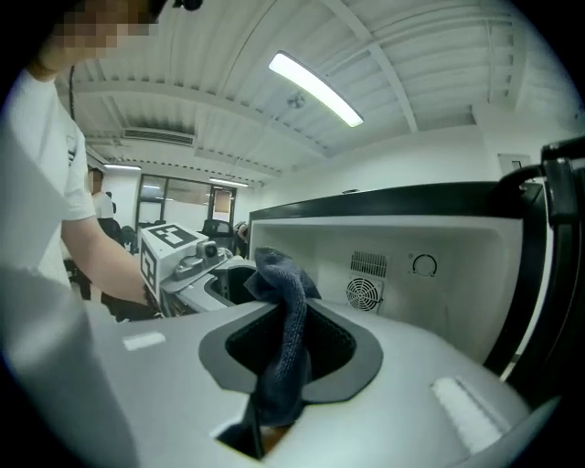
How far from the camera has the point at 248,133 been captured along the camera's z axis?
7.410 ft

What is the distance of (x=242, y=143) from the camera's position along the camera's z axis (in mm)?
2612

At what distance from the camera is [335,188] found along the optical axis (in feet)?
8.275

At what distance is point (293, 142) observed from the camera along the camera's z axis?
2.256m

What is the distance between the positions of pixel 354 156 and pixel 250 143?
213.9 cm

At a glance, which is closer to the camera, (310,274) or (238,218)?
(310,274)

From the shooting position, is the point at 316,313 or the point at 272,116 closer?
the point at 316,313

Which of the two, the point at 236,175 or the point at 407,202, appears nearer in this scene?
the point at 407,202

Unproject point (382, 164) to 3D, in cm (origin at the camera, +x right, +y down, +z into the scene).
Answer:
(137.6, -104.6, 183.6)

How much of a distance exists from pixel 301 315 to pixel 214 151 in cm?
398.2

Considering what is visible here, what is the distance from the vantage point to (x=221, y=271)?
0.164 m

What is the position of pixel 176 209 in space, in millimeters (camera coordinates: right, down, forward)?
(-3683, -676, 3510)

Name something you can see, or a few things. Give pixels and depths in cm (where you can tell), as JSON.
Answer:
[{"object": "dial", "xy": [424, 266]}, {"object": "fan grille", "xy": [363, 293], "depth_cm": 28.5}]

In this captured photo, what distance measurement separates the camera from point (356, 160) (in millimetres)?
2210

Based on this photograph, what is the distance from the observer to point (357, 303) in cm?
29.5

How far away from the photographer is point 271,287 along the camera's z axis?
0.330ft

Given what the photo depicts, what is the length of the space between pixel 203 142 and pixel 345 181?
3141mm

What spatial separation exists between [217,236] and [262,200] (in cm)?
327.9
